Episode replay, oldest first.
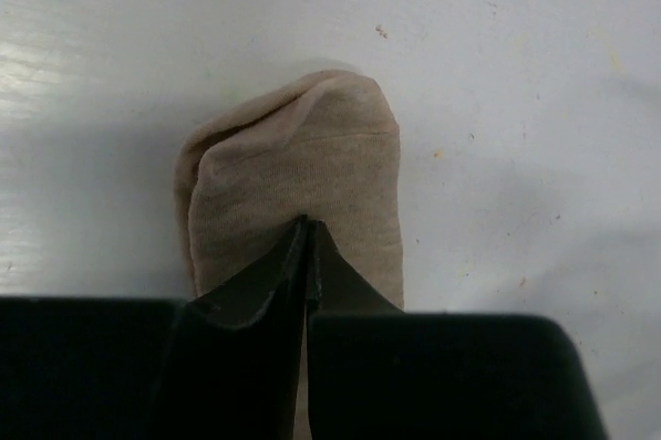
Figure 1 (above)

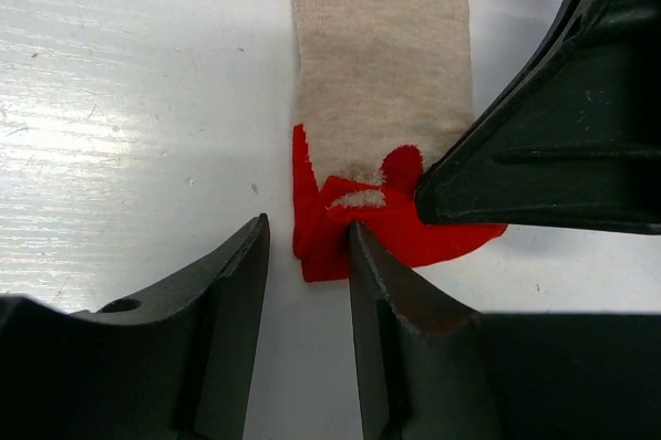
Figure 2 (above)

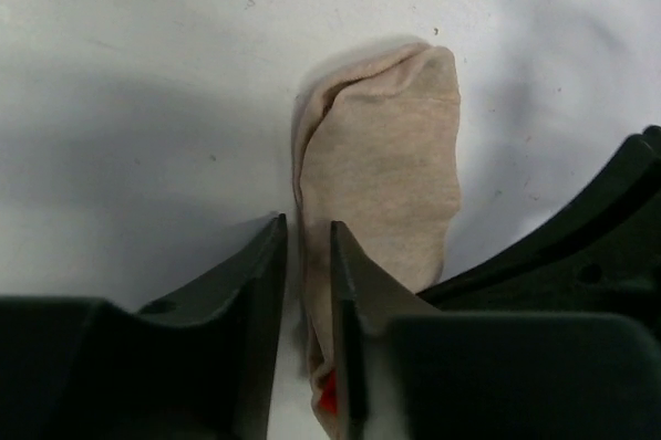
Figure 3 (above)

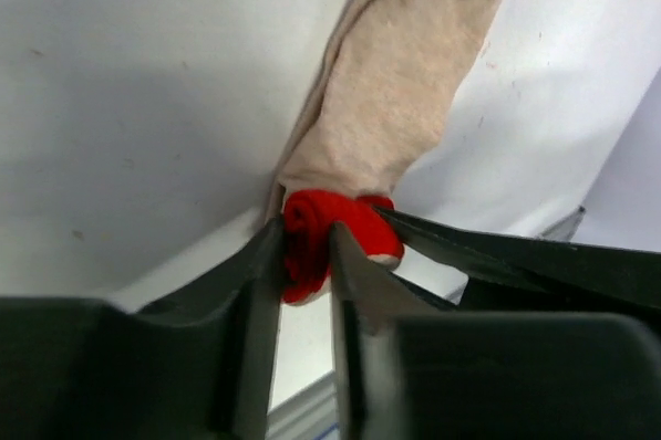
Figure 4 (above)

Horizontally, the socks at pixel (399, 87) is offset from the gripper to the right.
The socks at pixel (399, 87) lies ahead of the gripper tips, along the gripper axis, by 0.058 metres.
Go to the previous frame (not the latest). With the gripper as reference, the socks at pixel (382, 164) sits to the right.
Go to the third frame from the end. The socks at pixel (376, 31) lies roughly 0.090 metres from the fingertips.
